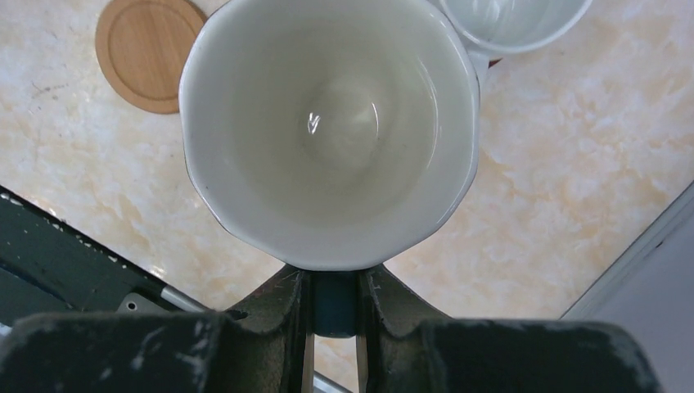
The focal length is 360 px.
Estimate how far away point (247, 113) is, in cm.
10.9
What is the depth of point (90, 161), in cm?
29.1
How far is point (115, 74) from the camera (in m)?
0.268
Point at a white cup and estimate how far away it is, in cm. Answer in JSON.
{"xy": [328, 94], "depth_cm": 12.5}
